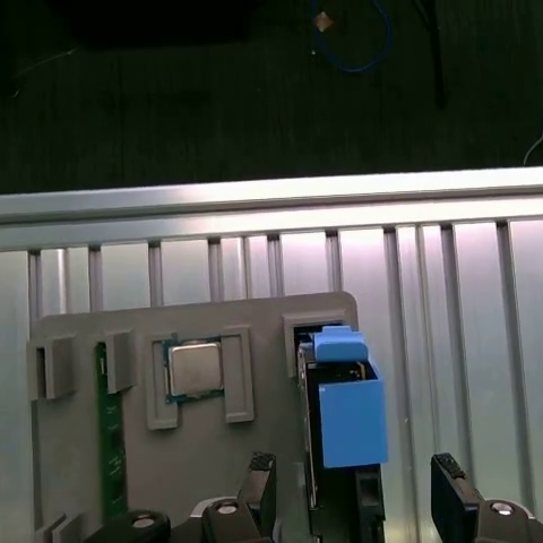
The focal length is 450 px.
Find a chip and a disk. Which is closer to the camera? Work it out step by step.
Chip: at (194, 368), depth ≈ 27.6 cm
Disk: at (346, 424), depth ≈ 13.9 cm
Comparison: 13.9 < 27.6
Closer: disk
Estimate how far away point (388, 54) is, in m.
1.163
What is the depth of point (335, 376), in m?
0.143
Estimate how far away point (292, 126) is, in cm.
112.8
